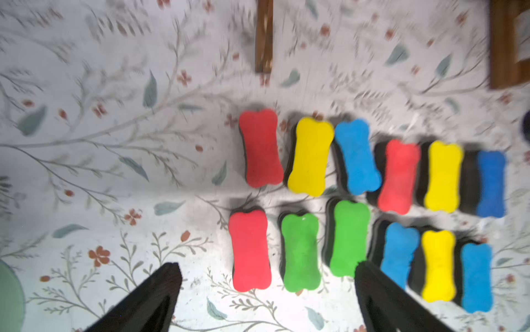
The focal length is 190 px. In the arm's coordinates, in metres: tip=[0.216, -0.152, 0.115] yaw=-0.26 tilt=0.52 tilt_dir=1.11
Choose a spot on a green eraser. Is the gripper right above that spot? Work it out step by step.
Green eraser: at (299, 226)
Where the gripper would land: (255, 226)
Gap right in the image ≈ 0.044 m
Gap up in the image ≈ -0.002 m
Image right, in the arm's axes = (cos(yaw), sin(yaw)) = (cos(-0.26), sin(-0.26)) = (0.966, -0.257)
Image up, in the arm's axes = (-sin(yaw), cos(yaw)) = (0.257, 0.966)
Move = gap right × image right + gap up × image up = 0.044 × (0.966, -0.257) + (-0.002) × (0.257, 0.966) = (0.042, -0.013) m
New position = tip + move = (0.216, -0.152) + (0.042, -0.013) = (0.258, -0.165) m
Distance to move = √(0.042² + (-0.013)²) = 0.044 m
Lined up (within 0.02 m)? 0.044 ≥ 0.02, so no
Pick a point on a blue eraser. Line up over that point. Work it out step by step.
Blue eraser: at (352, 133)
Where the gripper would land: (255, 226)
Gap right in the image ≈ 0.098 m
Gap up in the image ≈ 0.085 m
Image right, in the arm's axes = (cos(yaw), sin(yaw)) = (cos(-0.26), sin(-0.26)) = (0.966, -0.257)
Image up, in the arm's axes = (-sin(yaw), cos(yaw)) = (0.257, 0.966)
Move = gap right × image right + gap up × image up = 0.098 × (0.966, -0.257) + 0.085 × (0.257, 0.966) = (0.117, 0.057) m
New position = tip + move = (0.216, -0.152) + (0.117, 0.057) = (0.333, -0.095) m
Distance to move = √(0.117² + 0.057²) = 0.130 m
Lined up before the move (within 0.02 m)? 0.130 ≥ 0.02, so no
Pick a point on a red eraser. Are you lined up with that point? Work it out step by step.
Red eraser: at (258, 123)
Where the gripper would land: (255, 226)
Gap right in the image ≈ 0.004 m
Gap up in the image ≈ 0.091 m
Image right, in the arm's axes = (cos(yaw), sin(yaw)) = (cos(-0.26), sin(-0.26)) = (0.966, -0.257)
Image up, in the arm's axes = (-sin(yaw), cos(yaw)) = (0.257, 0.966)
Move = gap right × image right + gap up × image up = 0.004 × (0.966, -0.257) + 0.091 × (0.257, 0.966) = (0.027, 0.087) m
New position = tip + move = (0.216, -0.152) + (0.027, 0.087) = (0.243, -0.065) m
Distance to move = √(0.027² + 0.087²) = 0.091 m
Lined up (within 0.02 m)? 0.091 ≥ 0.02, so no
